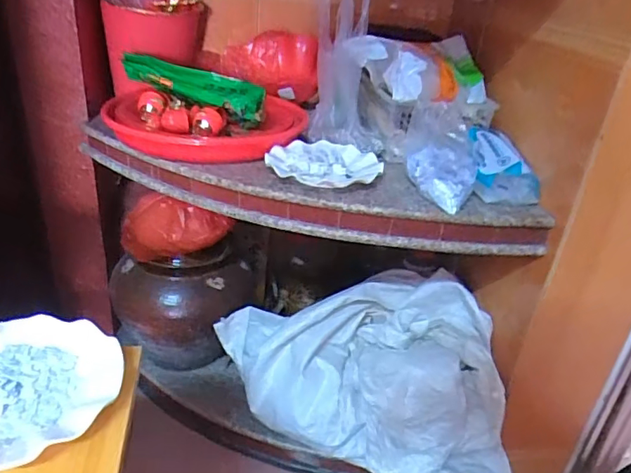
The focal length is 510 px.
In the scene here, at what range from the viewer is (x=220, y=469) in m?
1.01

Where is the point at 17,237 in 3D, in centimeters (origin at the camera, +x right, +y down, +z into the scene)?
(-65.7, 0.2, 113.3)

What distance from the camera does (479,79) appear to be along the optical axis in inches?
36.37

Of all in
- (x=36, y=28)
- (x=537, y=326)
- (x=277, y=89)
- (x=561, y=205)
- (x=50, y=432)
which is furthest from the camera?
(x=277, y=89)

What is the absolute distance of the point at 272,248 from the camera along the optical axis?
1250 millimetres

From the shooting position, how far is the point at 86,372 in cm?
51.2

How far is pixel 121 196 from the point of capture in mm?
1112

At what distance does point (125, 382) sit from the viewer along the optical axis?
19.60 inches

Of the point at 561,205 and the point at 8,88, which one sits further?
the point at 8,88

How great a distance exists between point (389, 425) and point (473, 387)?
154mm

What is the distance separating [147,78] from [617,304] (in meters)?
0.91

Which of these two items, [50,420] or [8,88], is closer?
[50,420]

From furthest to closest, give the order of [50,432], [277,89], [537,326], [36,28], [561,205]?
[277,89]
[36,28]
[537,326]
[561,205]
[50,432]

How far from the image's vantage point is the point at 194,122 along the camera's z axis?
0.88 metres

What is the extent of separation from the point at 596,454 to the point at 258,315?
69.6 centimetres

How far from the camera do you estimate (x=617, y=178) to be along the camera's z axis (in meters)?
0.70

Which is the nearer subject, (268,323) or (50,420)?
(50,420)

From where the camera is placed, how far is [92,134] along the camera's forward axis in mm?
994

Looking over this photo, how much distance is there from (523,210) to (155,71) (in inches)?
27.48

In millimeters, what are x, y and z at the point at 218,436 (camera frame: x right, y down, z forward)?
(-200, 416, 1065)

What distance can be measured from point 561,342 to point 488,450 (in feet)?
0.73

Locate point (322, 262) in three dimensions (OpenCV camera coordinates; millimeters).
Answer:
(19, 68, 1327)

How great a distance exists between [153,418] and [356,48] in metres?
0.87
